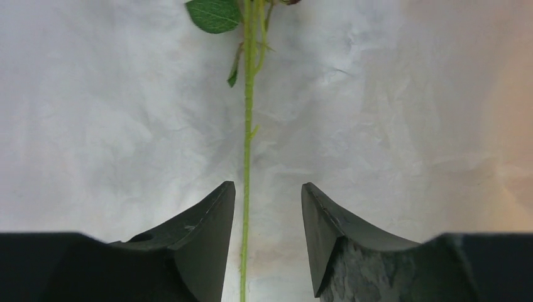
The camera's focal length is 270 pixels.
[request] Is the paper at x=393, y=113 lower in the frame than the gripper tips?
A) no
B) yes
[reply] A
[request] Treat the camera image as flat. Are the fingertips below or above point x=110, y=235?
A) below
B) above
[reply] B
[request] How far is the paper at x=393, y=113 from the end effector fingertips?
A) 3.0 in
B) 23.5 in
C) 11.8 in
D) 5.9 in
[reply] D
